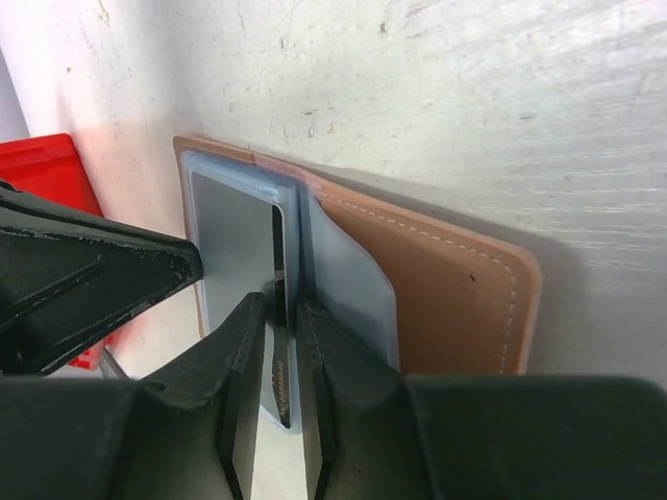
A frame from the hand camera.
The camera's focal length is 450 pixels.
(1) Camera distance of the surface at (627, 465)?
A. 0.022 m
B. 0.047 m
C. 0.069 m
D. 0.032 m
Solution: D. 0.032 m
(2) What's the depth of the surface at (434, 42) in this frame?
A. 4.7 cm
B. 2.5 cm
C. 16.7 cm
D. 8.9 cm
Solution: D. 8.9 cm
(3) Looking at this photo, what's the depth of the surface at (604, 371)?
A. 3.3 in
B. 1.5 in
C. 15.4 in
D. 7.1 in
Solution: A. 3.3 in
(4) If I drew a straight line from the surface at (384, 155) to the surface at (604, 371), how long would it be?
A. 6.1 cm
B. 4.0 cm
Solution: A. 6.1 cm
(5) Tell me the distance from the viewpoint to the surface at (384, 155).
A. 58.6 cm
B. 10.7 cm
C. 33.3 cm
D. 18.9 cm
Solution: B. 10.7 cm
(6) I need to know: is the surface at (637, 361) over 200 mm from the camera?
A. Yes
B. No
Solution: B. No
